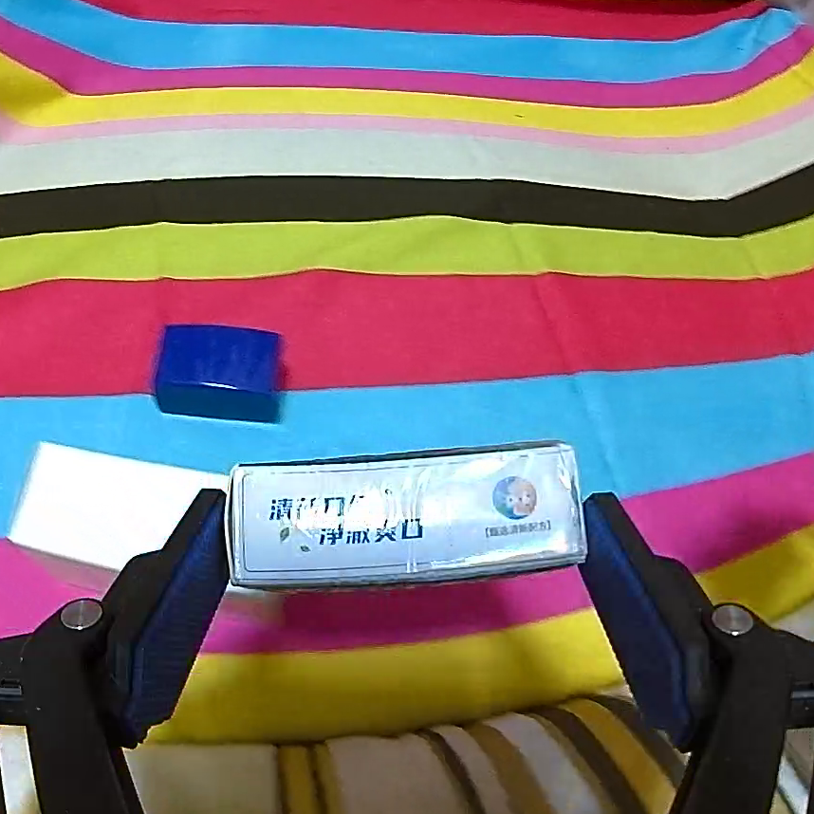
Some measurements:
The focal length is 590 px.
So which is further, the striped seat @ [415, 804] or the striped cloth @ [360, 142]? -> The striped cloth.
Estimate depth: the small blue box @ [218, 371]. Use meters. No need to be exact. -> Around 0.21 m.
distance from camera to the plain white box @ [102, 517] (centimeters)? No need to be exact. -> Around 15 cm.
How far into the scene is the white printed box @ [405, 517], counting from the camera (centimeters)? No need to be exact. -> Around 10 cm.
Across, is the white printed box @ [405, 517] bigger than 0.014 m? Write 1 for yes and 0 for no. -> 1
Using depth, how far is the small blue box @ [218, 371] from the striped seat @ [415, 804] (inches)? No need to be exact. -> Around 6 in.
